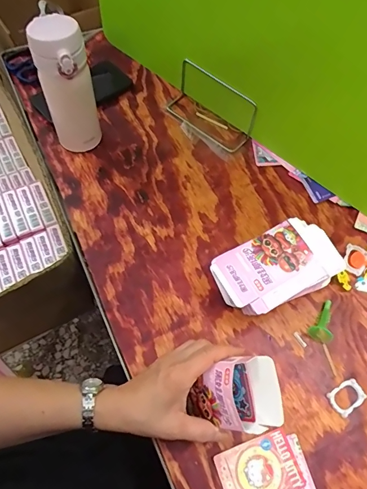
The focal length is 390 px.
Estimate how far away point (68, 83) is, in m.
0.51
